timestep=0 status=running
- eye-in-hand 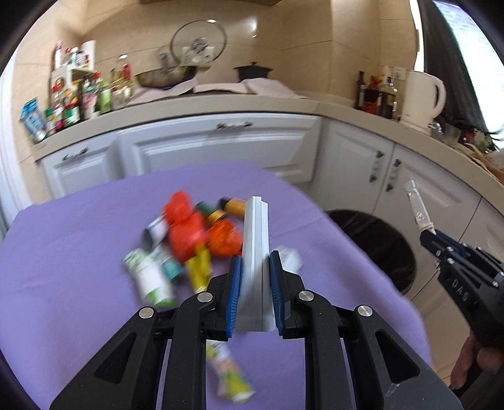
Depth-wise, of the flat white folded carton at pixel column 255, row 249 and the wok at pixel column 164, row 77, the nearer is the flat white folded carton.
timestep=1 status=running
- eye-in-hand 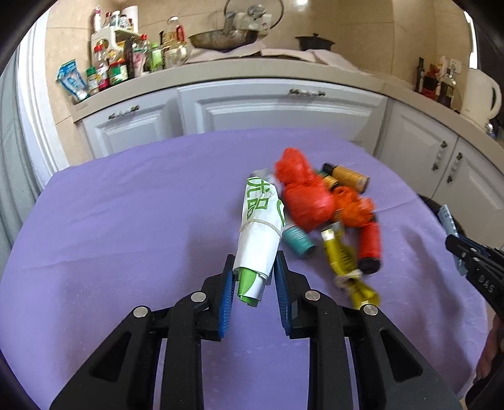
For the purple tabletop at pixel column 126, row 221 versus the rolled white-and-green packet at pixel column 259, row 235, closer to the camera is the rolled white-and-green packet.
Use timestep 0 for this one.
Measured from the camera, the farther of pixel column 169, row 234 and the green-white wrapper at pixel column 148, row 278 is pixel column 169, row 234.
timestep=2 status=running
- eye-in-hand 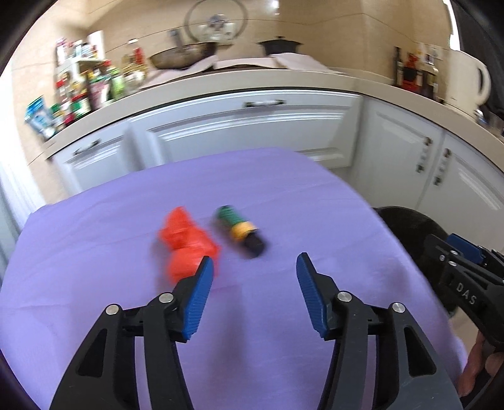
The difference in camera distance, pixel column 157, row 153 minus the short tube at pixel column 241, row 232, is 12.4 in.
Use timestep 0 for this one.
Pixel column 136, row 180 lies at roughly 15.0 in from the camera.
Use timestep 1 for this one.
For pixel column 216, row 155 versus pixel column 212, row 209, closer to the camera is pixel column 212, row 209.
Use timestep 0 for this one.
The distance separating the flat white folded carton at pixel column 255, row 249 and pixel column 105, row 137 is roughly 26.1 in.
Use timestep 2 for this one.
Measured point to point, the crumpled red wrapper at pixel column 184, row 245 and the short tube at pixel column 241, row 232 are 2.3 in apart.
